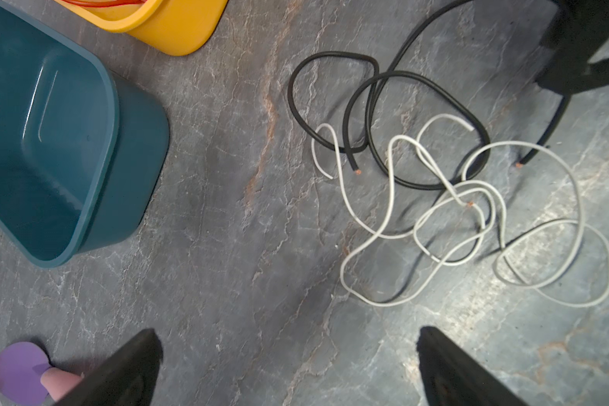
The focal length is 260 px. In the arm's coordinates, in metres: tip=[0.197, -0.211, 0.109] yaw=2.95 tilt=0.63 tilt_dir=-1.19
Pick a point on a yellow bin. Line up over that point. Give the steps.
Yellow bin: at (174, 21)
Where the gripper would land: (332, 279)
Offset right in the image ≈ -0.102 m
Offset up in the image ≈ 0.175 m
Image right, in the arm's axes = (cos(yaw), sin(yaw)) = (cos(2.95), sin(2.95)) = (-0.982, 0.190)
Image up, in the arm's axes = (-sin(yaw), cos(yaw)) = (-0.190, -0.982)
Move = offset right × image right + offset up × image up = -0.102 × (-0.982, 0.190) + 0.175 × (-0.190, -0.982) = (0.067, -0.191) m
Goal = tip + move = (0.197, -0.211) + (0.067, -0.191) = (0.264, -0.402) m
Length of the move = √(0.067² + (-0.191)²) = 0.202 m
Lined up already (within 0.02 m)? 0.202 ≥ 0.02, so no
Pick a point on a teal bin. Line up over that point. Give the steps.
Teal bin: at (56, 134)
Where the gripper would land: (332, 279)
Offset right in the image ≈ -0.320 m
Offset up in the image ≈ 0.132 m
Image right, in the arm's axes = (cos(yaw), sin(yaw)) = (cos(2.95), sin(2.95)) = (-0.982, 0.190)
Image up, in the arm's axes = (-sin(yaw), cos(yaw)) = (-0.190, -0.982)
Move = offset right × image right + offset up × image up = -0.320 × (-0.982, 0.190) + 0.132 × (-0.190, -0.982) = (0.289, -0.190) m
Goal = tip + move = (0.197, -0.211) + (0.289, -0.190) = (0.486, -0.401) m
Length of the move = √(0.289² + (-0.190)²) = 0.346 m
Lined up already (within 0.02 m)? 0.346 ≥ 0.02, so no
